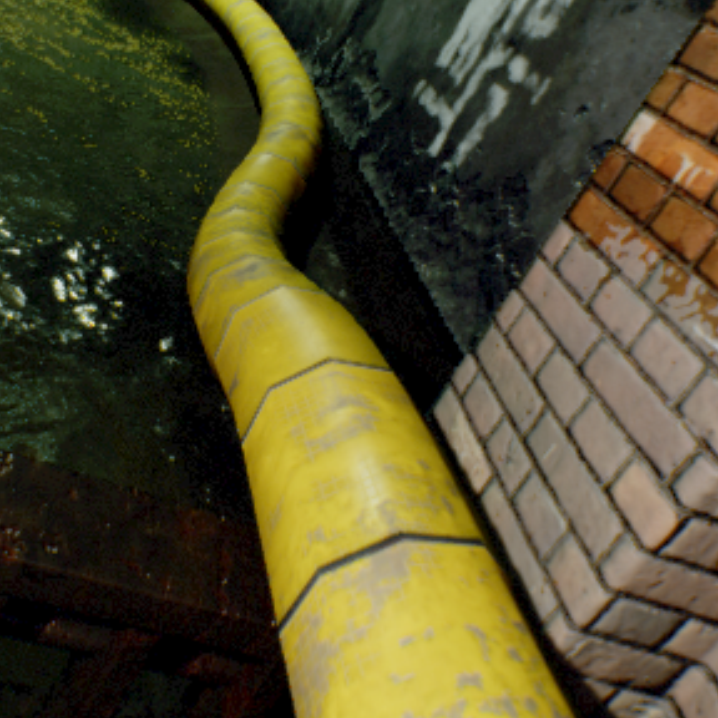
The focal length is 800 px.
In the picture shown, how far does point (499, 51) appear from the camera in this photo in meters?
3.68

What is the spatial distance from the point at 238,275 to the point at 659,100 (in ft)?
4.43

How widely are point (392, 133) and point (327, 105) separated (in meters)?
1.39

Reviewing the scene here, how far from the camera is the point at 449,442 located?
75.2 inches

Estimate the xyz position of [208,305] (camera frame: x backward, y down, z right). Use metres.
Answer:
(-2.52, -0.18, -0.49)

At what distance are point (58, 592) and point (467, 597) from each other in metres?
0.73

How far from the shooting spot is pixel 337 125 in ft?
17.6

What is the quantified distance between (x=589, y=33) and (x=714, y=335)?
84.4 inches

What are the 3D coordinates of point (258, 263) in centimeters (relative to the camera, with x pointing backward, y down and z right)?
(-255, -32, -34)

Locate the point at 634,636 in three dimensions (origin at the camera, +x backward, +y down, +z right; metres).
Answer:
(-1.52, 0.44, 0.44)

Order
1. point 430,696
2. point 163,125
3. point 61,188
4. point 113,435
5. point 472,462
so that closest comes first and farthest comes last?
point 430,696 < point 472,462 < point 113,435 < point 61,188 < point 163,125

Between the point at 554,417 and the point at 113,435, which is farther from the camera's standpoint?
the point at 113,435

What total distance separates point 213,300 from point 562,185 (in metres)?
1.38

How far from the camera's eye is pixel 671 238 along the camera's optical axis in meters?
1.50

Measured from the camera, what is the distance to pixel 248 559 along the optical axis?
5.70 ft

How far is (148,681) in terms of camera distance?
2.10m

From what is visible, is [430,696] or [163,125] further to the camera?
[163,125]

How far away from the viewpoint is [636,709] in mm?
1643

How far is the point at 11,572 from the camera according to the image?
1.44 m

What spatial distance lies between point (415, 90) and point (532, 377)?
3087 mm

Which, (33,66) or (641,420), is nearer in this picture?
(641,420)

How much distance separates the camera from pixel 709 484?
133 cm

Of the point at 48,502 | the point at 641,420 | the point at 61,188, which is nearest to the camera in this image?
the point at 641,420
